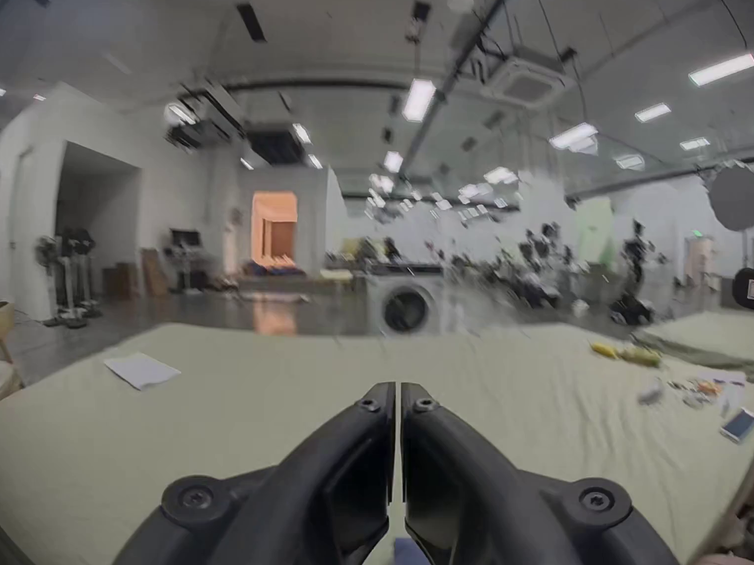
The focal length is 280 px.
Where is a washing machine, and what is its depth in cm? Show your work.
Pixel: (403, 283)
Opposite edges: (367, 300), (444, 298)
Apparent size = √((444 - 367)² + (300 - 298)²) = 77 px
Actual size ≈ 61.1 cm
Distance = focal length × actual size / apparent size = 280 × 61.1 / 77 = 222.2 cm
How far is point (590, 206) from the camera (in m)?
4.950
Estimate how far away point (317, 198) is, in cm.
675.6
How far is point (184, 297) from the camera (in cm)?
434.3
